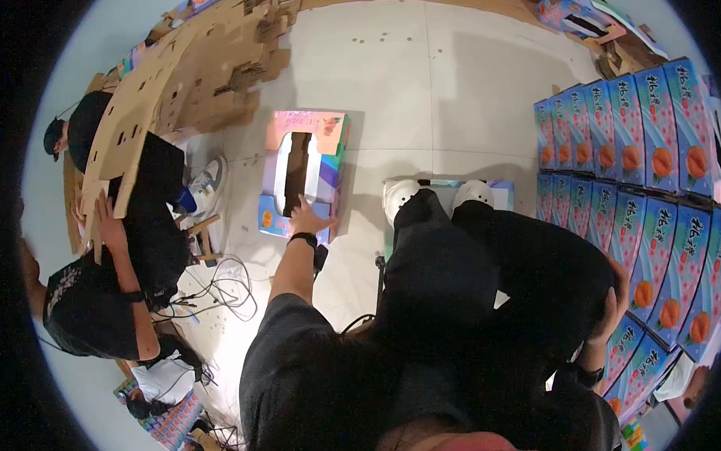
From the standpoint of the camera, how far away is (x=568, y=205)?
497 mm

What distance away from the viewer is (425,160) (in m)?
0.71

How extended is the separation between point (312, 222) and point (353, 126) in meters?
0.35

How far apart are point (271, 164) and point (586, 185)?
3.027ft

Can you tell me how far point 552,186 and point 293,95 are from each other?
0.94 metres

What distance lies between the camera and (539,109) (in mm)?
559

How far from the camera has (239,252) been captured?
88.0 cm

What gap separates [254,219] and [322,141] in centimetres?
41.1

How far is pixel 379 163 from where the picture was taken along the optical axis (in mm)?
734

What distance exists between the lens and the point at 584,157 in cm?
39.9

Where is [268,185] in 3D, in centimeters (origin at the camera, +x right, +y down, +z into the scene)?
(-29.2, -12.6, 70.4)

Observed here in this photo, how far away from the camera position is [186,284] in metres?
1.00

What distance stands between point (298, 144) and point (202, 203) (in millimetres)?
460

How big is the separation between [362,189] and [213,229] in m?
0.67

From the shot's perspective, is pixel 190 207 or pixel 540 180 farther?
pixel 190 207

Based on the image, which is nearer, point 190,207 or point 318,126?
point 318,126

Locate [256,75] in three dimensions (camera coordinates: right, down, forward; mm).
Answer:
(-399, -550, 690)

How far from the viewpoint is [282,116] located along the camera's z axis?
0.65m

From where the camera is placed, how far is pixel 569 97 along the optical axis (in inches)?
15.10

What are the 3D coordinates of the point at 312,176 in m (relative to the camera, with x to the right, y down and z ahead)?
(-0.143, -0.143, 0.673)
